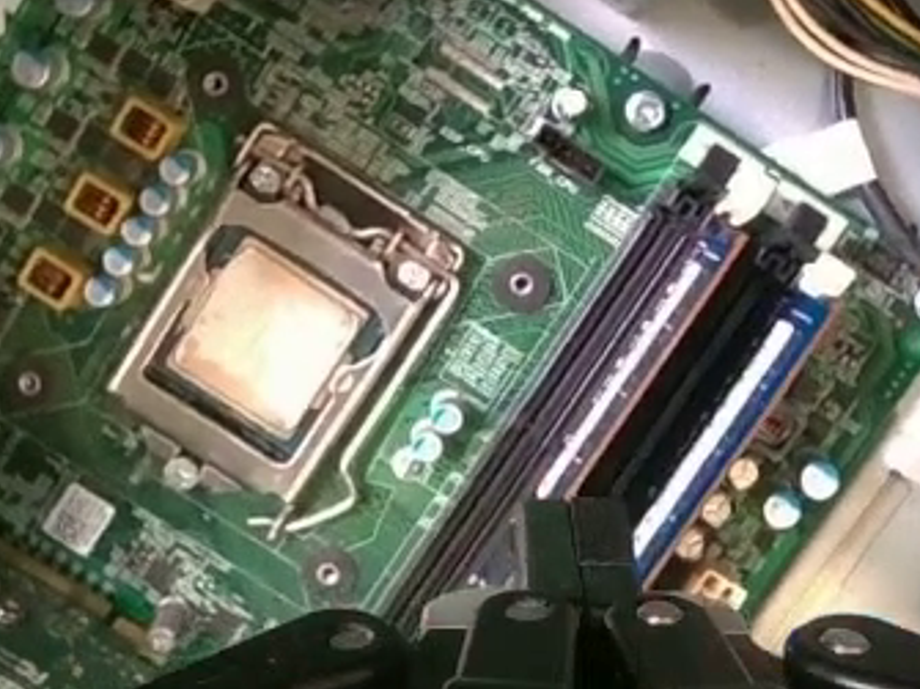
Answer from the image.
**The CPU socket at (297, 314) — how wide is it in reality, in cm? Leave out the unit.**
5.1

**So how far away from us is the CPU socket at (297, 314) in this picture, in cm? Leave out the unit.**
22.2

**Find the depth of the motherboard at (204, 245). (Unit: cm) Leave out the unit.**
22.2

